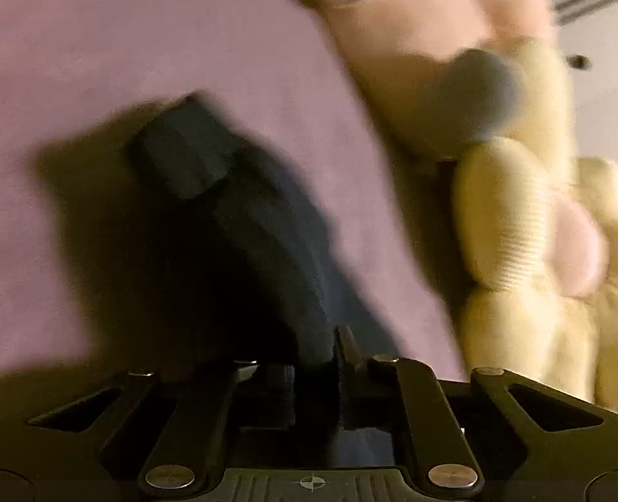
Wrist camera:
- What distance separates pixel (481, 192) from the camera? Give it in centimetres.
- 39.8 centimetres from the camera.
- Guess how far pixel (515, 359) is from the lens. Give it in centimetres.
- It's roughly 42.9 centimetres from the lens.
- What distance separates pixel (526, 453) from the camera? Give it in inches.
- Roughly 2.6 inches from the viewpoint.
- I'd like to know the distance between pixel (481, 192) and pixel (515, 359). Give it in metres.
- The distance is about 0.167 metres.
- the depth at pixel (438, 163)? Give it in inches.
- I'd estimate 18.1 inches.
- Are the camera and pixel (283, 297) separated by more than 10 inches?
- No.
